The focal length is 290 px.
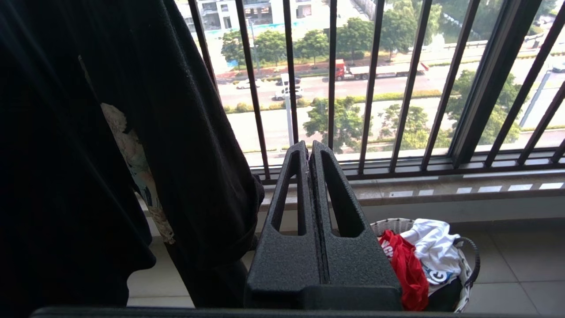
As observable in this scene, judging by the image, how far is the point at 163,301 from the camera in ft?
3.48

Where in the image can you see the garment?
(406, 269)

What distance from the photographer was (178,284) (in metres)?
1.10

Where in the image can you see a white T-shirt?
[434,249]

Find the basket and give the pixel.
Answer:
(467, 265)
